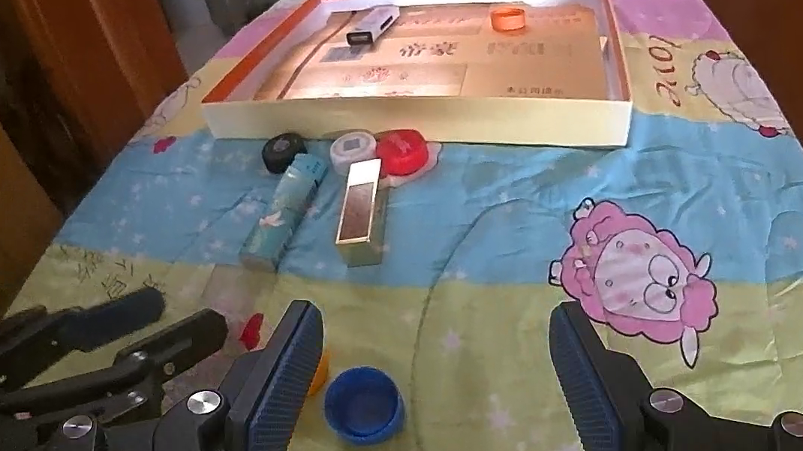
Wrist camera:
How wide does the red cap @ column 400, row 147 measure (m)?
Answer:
0.03 m
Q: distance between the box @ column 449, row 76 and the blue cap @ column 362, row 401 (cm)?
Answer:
24 cm
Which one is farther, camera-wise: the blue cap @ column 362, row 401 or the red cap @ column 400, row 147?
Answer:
the red cap
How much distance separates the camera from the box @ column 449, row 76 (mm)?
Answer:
339 mm
